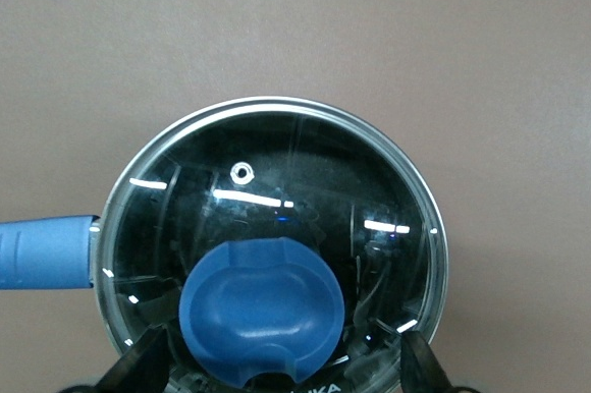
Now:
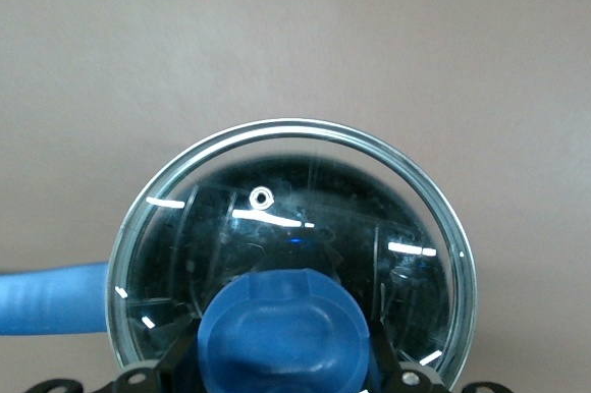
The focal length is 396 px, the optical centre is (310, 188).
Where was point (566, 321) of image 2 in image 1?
[572, 282]
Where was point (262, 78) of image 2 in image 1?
[253, 26]
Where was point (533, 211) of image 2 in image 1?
[541, 167]
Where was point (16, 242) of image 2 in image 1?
[0, 203]
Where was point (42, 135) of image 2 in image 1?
[21, 90]
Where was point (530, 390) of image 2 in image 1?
[534, 352]
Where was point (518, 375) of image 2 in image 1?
[521, 337]
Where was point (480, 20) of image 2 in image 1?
out of view
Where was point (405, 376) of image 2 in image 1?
on the gripper
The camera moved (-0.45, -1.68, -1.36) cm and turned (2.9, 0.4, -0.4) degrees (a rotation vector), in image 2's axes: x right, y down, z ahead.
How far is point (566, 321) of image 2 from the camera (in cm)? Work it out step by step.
In image 1: (572, 282)
Lens distortion: small
Without the rotation = (572, 282) rotated by (-2.9, -0.4, 0.4) degrees = (571, 305)
Disparity in y = 305 - 321 = -16 px
Pixels from centre = 305 - 188 = 117 px
Depth = (focal length × move down - pixels from centre × move ahead) / disparity = (396 × (-1.68) - 117 × (-1.36)) / (-16) = (-665.28 - (-159.12)) / (-16) = -506.16 / (-16) = 31.6 cm
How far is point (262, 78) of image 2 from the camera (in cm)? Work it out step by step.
In image 1: (253, 26)
Lens distortion: small
Without the rotation = (253, 26) rotated by (-2.9, -0.4, 0.4) degrees = (252, 48)
Disparity in y = 48 - 78 = -30 px
Pixels from centre = 48 - 188 = -140 px
Depth = (focal length × move down - pixels from centre × move ahead) / disparity = (396 × (-1.68) - (-140) × (-1.36)) / (-30) = (-665.28 - 190.4) / (-30) = -855.68 / (-30) = 28.5 cm
